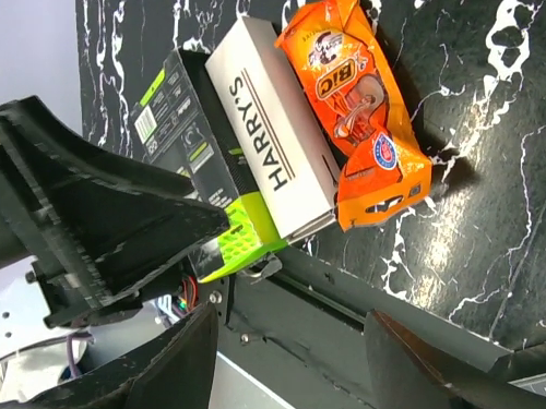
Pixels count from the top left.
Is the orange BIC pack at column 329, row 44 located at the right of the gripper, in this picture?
Yes.
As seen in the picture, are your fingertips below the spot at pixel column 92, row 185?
Yes.
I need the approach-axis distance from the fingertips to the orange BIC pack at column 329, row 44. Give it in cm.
22.5
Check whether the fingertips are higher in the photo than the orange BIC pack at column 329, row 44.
No.
